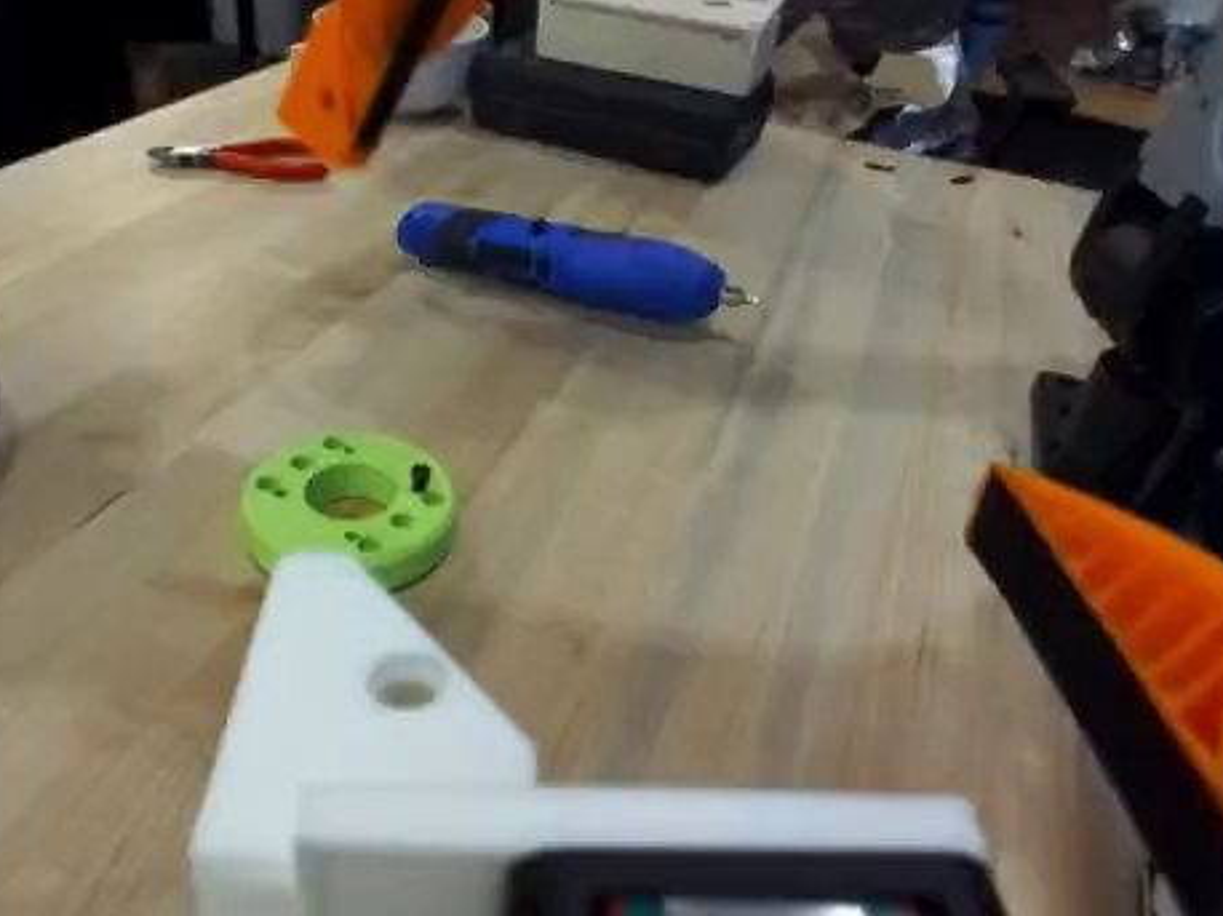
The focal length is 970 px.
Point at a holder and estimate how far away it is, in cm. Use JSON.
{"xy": [287, 514], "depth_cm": 39.2}
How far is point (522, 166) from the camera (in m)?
0.790
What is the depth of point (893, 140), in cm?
101.0
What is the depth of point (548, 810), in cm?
10.2
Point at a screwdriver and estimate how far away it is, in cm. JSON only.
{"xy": [562, 255], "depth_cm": 58.0}
